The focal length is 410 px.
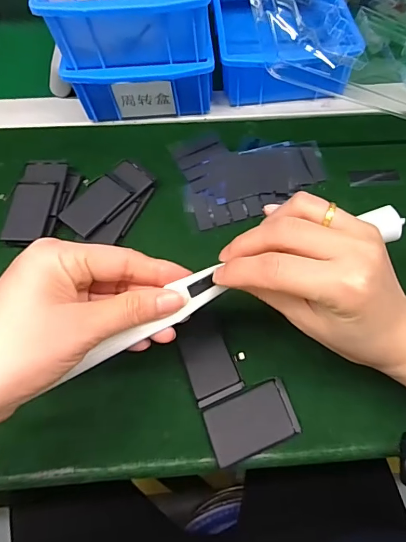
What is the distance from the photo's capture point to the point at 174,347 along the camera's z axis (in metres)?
0.309

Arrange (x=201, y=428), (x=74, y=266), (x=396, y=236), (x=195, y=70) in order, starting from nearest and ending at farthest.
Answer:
(x=74, y=266) → (x=396, y=236) → (x=201, y=428) → (x=195, y=70)

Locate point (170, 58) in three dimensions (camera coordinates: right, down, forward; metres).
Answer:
(-0.028, -0.184, 0.342)

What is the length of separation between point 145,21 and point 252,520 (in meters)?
0.534

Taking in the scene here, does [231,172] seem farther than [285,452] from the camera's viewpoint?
Yes

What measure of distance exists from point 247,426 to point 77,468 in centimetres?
11.2

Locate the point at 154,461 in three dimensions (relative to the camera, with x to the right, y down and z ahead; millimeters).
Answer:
(-29, 120, 291)

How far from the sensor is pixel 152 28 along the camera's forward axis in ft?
1.039

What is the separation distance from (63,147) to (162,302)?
247 mm

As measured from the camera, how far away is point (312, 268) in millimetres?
203

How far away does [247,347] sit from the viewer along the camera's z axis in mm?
310

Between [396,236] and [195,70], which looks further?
[195,70]

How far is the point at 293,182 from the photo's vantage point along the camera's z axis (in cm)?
36.5

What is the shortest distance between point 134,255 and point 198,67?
208mm

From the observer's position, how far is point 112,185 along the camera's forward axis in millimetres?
363

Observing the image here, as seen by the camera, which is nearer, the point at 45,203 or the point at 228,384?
the point at 228,384

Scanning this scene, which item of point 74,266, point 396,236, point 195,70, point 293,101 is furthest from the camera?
point 293,101

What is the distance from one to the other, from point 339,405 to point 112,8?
1.098 feet

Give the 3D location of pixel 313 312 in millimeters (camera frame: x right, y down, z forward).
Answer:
(61, 22, 227)

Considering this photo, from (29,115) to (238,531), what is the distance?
510 millimetres

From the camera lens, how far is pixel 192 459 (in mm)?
289

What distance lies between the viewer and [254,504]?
0.525 metres

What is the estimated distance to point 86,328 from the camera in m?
0.212
